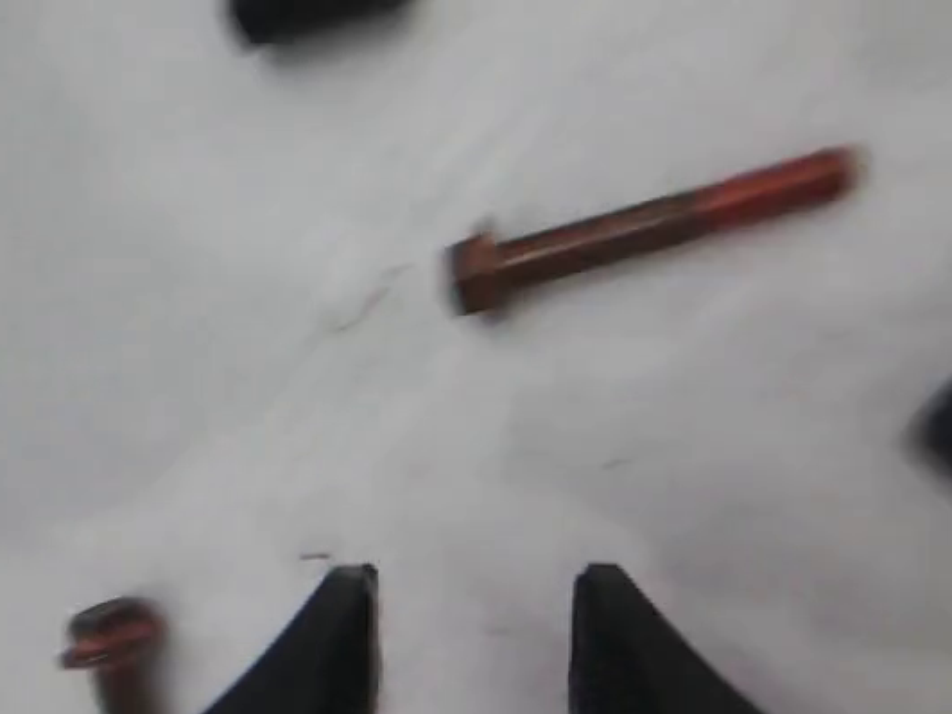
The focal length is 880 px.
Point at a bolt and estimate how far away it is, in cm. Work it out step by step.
Pixel: (646, 223)
Opposite edges: (448, 281), (857, 164)
Span in the image = √((857 - 448)² + (281 - 164)²) = 425 px
Actual span ≈ 8.6 cm
Distance from the camera = focal length · actual span / span in the image = 880 · 8.6 / 425 = 17.8 cm
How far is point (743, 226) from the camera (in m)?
0.186
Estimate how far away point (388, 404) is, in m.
0.206
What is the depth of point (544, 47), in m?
0.193
